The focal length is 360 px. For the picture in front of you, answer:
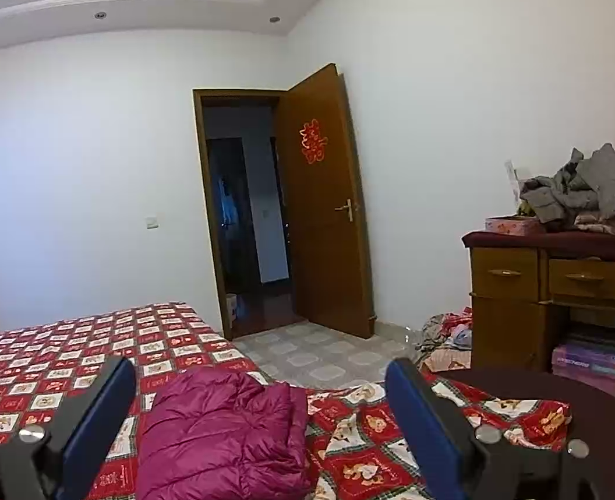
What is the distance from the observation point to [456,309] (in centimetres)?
192.7

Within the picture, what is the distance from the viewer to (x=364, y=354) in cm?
231.3

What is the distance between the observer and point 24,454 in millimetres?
55

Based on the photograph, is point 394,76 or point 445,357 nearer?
point 445,357

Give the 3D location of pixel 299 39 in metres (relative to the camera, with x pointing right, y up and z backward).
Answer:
(-0.016, 1.849, -2.762)

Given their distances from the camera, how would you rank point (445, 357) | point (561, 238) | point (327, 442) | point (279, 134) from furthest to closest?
point (279, 134) > point (445, 357) > point (561, 238) > point (327, 442)

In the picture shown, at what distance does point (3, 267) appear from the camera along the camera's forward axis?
181.5cm

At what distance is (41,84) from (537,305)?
321.5 centimetres

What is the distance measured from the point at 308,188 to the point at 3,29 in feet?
9.374

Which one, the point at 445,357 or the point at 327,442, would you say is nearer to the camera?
the point at 327,442

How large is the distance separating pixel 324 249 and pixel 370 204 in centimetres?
60.3

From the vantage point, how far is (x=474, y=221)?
174.8cm

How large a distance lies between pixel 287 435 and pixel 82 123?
264.6cm

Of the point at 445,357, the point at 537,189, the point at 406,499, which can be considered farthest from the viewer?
the point at 445,357

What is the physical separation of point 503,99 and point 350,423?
162.1cm

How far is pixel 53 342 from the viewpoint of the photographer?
42.55 inches

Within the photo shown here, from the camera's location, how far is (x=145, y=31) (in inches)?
93.40

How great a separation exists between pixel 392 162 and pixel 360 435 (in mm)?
1961

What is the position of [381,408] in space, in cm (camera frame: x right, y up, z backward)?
(12.6, -25.1, -52.9)

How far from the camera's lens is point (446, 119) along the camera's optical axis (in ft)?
5.769

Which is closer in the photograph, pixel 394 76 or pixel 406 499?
pixel 406 499

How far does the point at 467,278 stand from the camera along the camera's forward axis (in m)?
1.841

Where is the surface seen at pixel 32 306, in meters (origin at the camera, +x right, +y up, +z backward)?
(-1.894, -0.380, -1.932)
